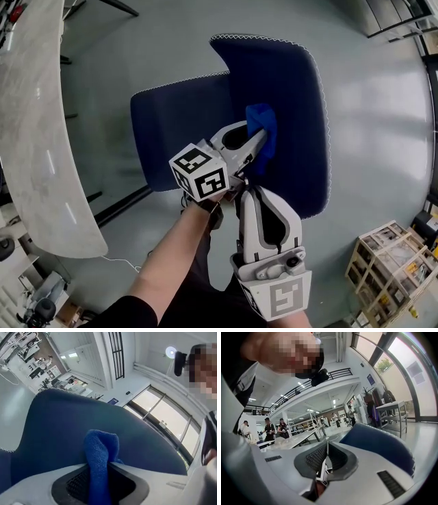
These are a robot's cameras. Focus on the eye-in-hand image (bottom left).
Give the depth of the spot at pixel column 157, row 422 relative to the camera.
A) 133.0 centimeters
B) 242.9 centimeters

B) 242.9 centimeters

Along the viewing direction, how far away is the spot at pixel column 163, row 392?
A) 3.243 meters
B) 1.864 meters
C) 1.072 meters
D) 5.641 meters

A) 3.243 meters

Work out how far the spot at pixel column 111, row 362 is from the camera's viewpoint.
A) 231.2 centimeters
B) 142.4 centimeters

A) 231.2 centimeters

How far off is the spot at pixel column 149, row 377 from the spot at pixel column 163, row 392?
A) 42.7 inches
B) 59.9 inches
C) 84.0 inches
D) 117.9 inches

A) 42.7 inches

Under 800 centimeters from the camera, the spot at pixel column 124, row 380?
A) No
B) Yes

B) Yes

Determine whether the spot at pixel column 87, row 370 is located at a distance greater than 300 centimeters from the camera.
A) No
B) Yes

B) Yes

